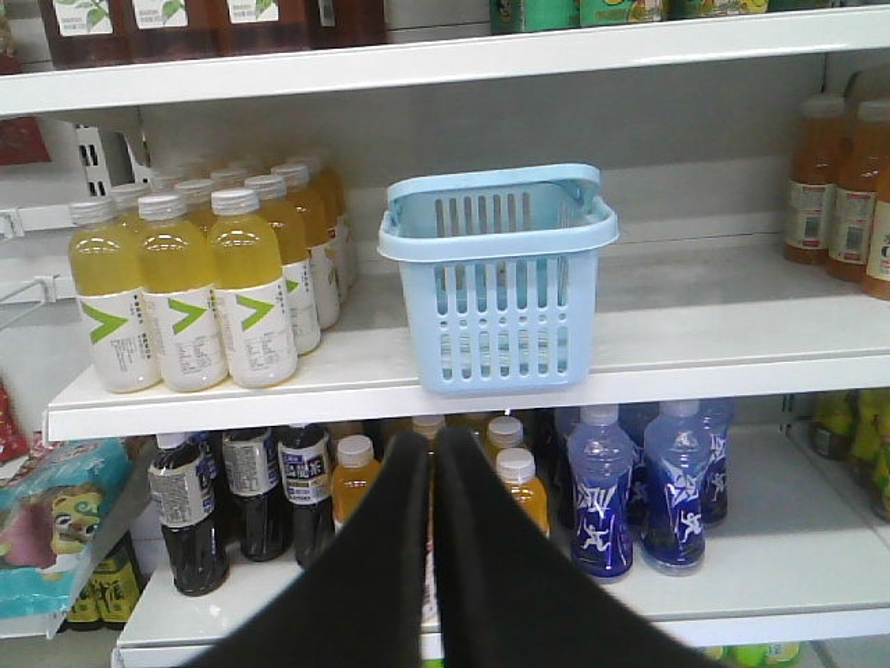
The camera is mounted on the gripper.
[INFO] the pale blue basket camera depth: 53.7 centimetres
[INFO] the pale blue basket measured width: 16.0 centimetres
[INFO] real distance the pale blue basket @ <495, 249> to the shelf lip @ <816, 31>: 29.6 centimetres
